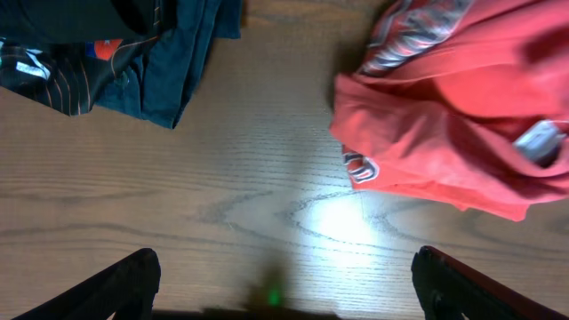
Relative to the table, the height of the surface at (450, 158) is 9 cm.
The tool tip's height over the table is 23 cm.
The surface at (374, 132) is 7 cm above the table.
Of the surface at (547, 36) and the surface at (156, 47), the surface at (156, 47) is higher.
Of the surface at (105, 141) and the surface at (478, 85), the surface at (478, 85) is higher.
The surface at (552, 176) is 6 cm above the table.
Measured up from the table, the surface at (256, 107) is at 0 cm.
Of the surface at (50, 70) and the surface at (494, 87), the surface at (494, 87) is lower.
